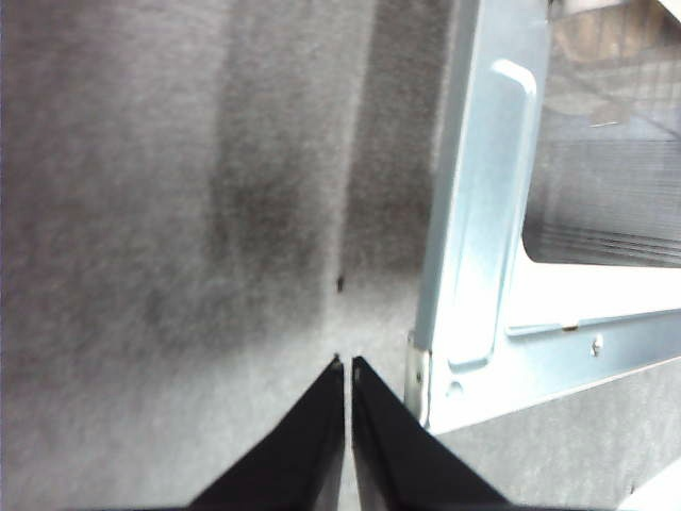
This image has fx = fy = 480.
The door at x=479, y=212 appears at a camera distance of 4.5 inches.
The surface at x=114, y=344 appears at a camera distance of 4.3 inches.
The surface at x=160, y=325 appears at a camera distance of 4.5 inches.
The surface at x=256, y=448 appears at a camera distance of 3.2 inches.
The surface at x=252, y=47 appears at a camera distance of 4.6 inches.
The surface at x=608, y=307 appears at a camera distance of 6.6 inches.
